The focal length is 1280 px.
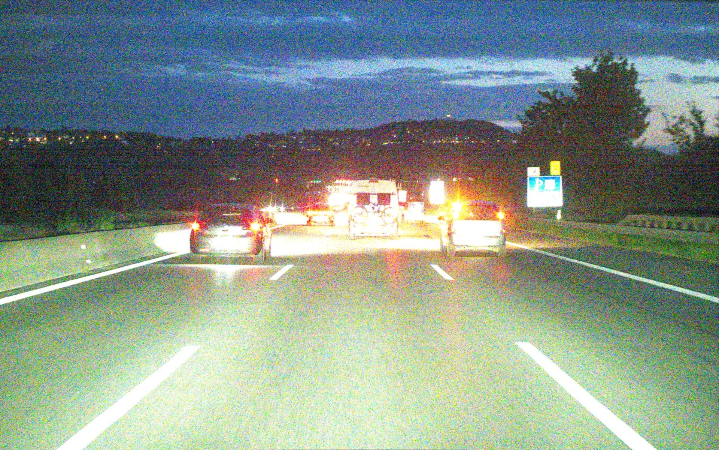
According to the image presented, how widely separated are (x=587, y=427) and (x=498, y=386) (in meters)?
1.99

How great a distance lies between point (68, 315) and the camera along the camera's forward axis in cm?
1688

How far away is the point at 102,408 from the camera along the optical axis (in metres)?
9.46

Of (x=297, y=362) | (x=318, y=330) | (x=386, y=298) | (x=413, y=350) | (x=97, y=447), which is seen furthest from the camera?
(x=386, y=298)

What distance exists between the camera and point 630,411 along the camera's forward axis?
9.53m

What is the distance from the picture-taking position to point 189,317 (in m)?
16.8

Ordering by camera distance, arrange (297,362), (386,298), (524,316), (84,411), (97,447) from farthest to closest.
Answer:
(386,298)
(524,316)
(297,362)
(84,411)
(97,447)

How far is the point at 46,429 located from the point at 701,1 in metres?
18.2

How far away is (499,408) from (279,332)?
19.5ft

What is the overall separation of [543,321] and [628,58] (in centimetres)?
6466

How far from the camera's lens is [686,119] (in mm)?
65610

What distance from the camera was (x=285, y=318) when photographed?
17.1 meters

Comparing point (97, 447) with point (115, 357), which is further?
point (115, 357)

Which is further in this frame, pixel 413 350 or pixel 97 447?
pixel 413 350

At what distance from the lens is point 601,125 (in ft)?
262

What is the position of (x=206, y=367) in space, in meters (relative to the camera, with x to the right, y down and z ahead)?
(-1.39, 1.35, 11.89)

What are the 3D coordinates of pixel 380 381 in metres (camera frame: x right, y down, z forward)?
(0.20, 1.39, 11.17)

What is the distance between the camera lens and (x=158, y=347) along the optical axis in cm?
1347

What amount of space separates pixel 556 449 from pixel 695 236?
31947 mm

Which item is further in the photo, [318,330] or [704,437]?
[318,330]

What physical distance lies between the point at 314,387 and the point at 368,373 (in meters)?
1.08

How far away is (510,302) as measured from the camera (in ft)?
65.4

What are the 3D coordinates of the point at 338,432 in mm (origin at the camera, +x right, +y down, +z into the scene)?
(-124, 1411, 8612)
